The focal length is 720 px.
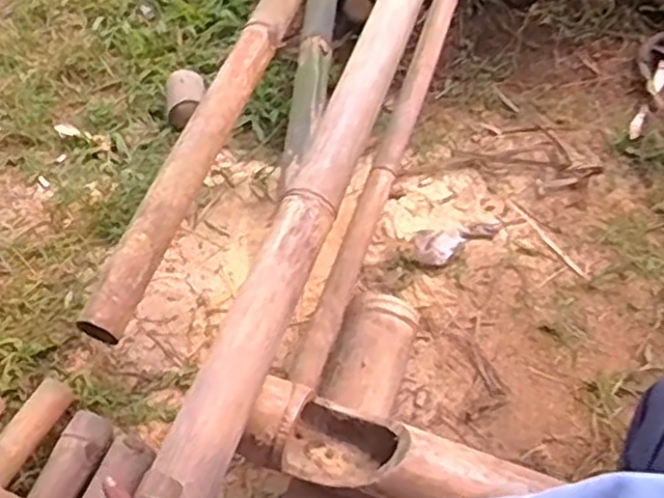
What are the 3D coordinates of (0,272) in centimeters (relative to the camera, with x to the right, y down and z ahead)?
(-49.0, 3.5, 101.7)

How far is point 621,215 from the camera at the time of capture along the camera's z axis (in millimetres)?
1066

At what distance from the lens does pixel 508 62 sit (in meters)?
1.288

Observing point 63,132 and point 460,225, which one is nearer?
point 460,225

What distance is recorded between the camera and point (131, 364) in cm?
94.6

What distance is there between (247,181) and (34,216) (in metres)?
0.338

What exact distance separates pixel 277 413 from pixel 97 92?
33.09 inches

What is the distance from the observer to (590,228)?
3.466ft

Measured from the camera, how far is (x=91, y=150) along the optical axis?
1.194 m

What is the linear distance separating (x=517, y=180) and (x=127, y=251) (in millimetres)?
606

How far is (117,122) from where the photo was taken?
1.241 meters

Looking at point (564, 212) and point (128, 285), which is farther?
point (564, 212)

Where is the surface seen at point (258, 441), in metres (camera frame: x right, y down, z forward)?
(-0.073, 0.189, 0.696)

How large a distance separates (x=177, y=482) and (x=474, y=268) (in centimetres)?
56.6

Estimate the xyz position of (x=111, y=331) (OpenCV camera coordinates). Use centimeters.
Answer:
(-25.3, 9.5, 79.9)

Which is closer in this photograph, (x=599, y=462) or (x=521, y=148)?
(x=599, y=462)

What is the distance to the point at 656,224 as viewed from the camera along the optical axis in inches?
41.41

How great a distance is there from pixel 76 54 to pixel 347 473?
3.326ft

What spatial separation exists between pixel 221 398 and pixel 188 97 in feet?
2.322

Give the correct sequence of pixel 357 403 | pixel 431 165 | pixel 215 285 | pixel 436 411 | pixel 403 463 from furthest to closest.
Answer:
pixel 431 165 → pixel 215 285 → pixel 436 411 → pixel 357 403 → pixel 403 463

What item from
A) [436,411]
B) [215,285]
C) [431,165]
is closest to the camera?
[436,411]

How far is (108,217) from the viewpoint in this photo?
108.4cm

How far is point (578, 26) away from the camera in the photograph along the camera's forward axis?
1.311 m
